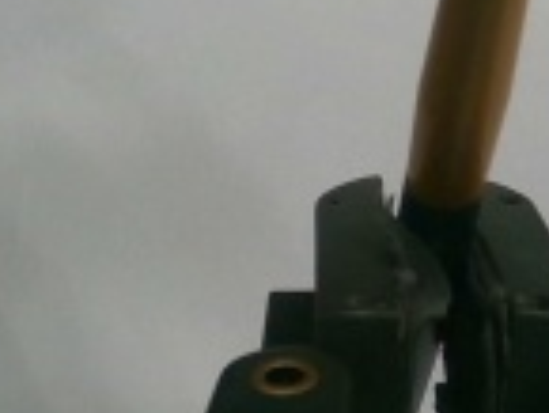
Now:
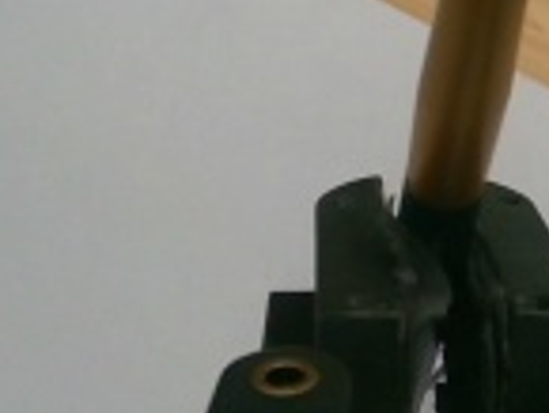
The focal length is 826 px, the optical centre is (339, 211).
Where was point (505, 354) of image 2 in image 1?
on the gripper
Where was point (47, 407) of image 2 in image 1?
hidden
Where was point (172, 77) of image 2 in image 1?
out of view
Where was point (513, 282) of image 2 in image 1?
on the gripper
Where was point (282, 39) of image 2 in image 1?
out of view
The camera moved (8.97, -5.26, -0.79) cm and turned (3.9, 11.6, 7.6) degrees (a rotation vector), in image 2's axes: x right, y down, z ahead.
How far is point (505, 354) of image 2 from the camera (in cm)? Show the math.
In image 1: it moves with the camera, so can't triangulate
Estimated depth ≈ 7.8 cm
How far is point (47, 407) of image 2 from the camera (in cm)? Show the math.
In image 1: hidden, so can't triangulate
Estimated depth ≈ 29.9 cm
